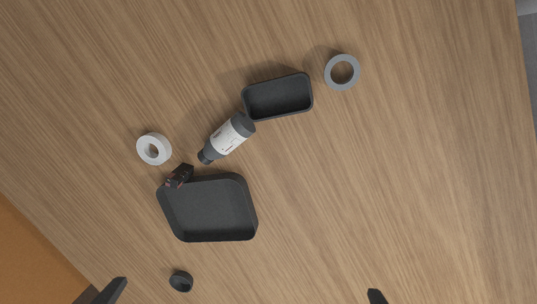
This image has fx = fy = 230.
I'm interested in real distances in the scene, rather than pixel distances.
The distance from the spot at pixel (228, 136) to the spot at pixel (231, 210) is 19.0 centimetres.
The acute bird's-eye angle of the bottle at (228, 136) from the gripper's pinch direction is 43 deg.
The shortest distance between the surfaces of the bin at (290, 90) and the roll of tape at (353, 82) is 2.1 centimetres.
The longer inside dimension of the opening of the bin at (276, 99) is 9.9 centimetres.
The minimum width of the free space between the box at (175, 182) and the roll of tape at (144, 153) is 2.7 centimetres.
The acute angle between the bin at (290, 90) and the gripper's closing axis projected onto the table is 16 deg.
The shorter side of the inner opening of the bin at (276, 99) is 5.0 centimetres.
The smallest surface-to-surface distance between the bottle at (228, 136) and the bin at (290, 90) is 0.8 centimetres.
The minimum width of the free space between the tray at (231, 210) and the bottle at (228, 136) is 3.2 centimetres.
